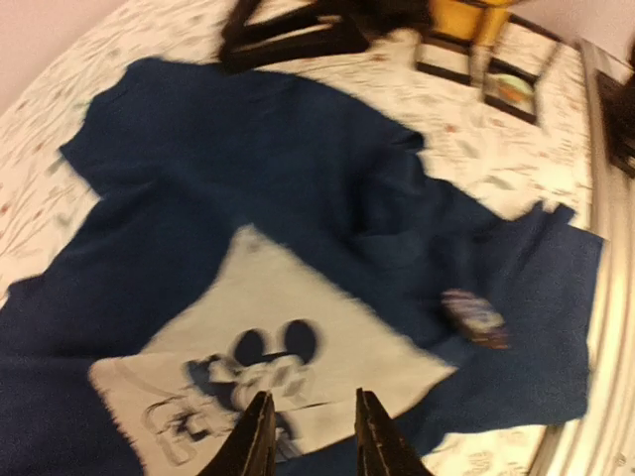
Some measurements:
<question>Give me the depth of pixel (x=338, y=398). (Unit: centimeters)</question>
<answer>about 18.9 centimeters</answer>
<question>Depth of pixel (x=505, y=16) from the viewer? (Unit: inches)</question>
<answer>about 11.6 inches</answer>
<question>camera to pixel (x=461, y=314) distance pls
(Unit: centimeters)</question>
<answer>about 19.6 centimeters</answer>
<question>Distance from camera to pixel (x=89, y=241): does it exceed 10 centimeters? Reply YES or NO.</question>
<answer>YES</answer>
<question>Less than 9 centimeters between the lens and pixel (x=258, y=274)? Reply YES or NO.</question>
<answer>NO</answer>
